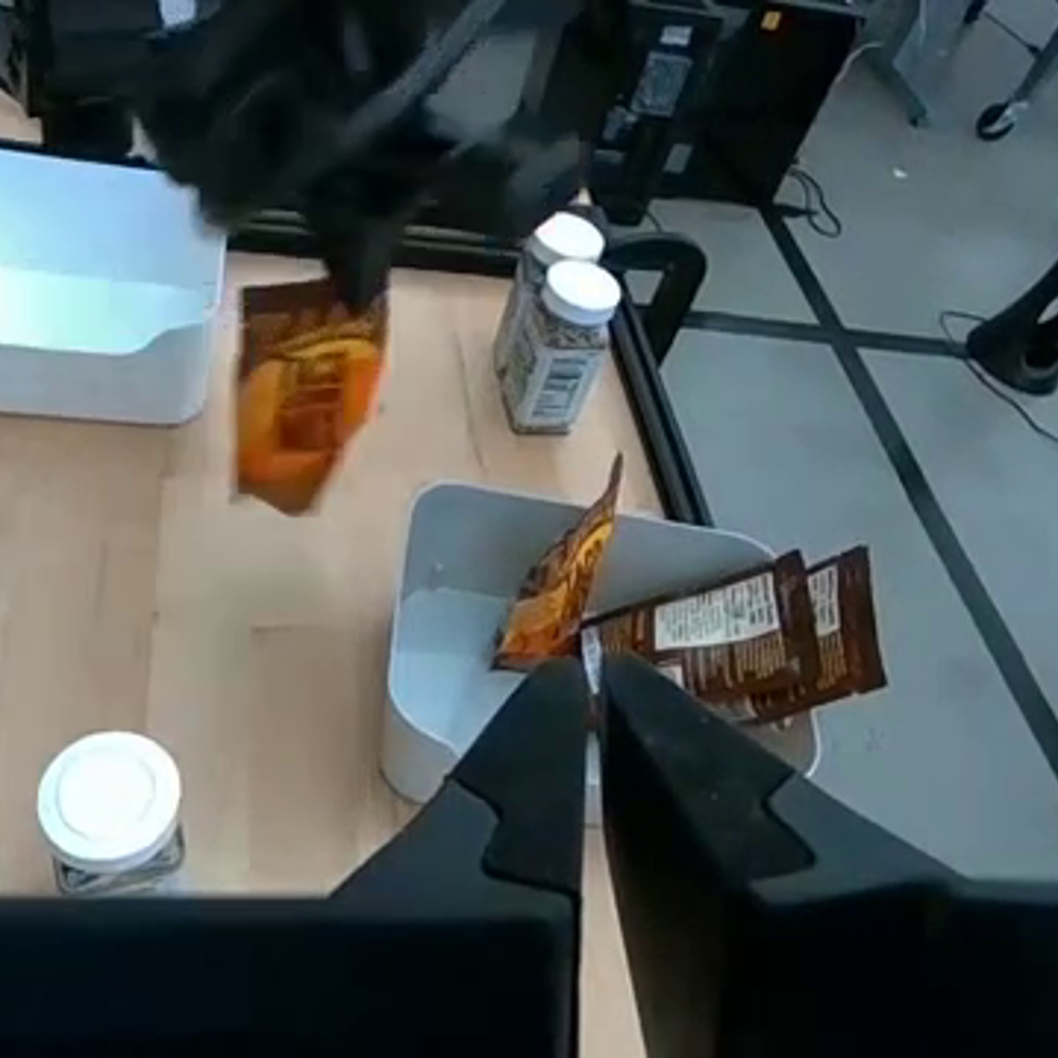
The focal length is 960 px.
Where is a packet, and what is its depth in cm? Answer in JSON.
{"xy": [312, 362], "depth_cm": 42.1}
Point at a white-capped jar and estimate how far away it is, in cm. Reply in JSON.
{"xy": [110, 780], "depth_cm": 31.3}
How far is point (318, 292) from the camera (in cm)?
41.0
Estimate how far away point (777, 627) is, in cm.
45.3
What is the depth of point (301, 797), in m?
0.433
